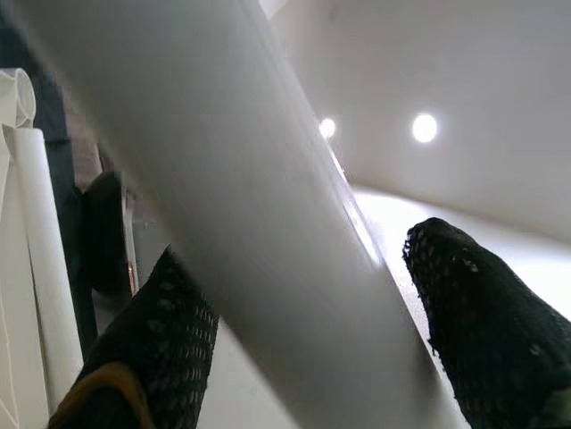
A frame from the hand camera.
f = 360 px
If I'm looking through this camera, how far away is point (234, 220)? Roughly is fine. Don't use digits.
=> Six centimetres.
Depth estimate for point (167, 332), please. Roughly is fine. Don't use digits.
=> Six centimetres.
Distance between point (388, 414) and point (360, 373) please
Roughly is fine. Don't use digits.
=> One centimetre.
